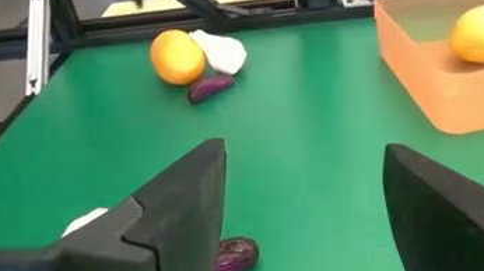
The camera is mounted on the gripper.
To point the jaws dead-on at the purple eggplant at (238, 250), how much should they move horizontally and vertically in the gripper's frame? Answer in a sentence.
The in-plane displacement from the gripper axis to the purple eggplant at (238, 250) amounts to 30 millimeters left and 152 millimeters down.
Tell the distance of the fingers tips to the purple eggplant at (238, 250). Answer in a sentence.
From the fingertips, the distance to the purple eggplant at (238, 250) comes to 210 millimeters.
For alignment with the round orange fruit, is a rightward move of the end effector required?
no
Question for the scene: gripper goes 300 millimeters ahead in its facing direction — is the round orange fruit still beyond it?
yes
